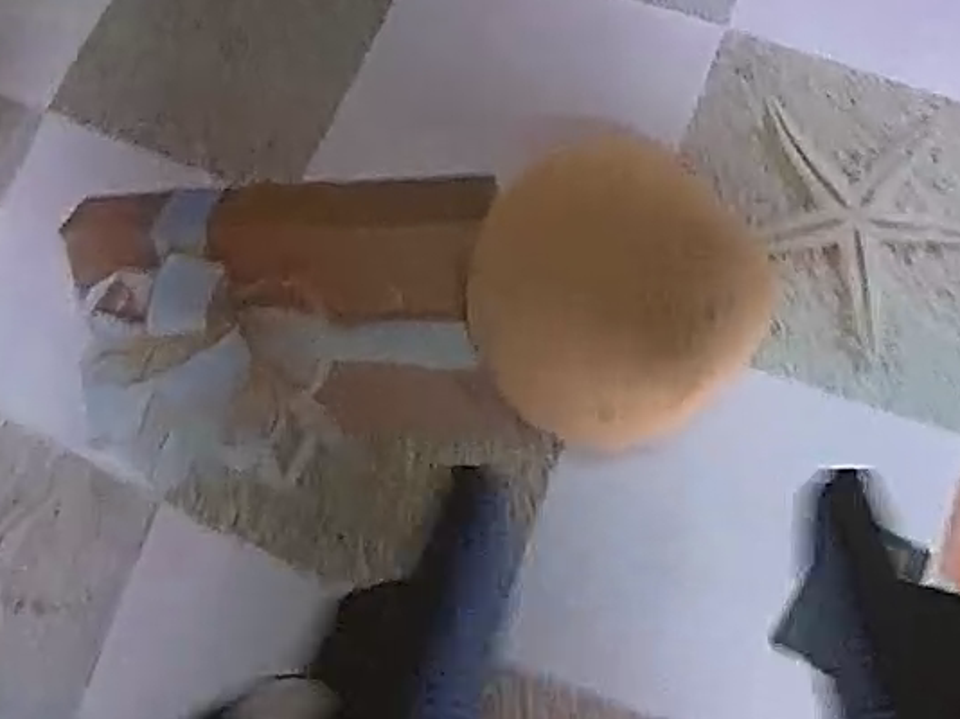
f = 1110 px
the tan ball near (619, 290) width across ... 5 centimeters
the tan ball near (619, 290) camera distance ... 19 centimeters
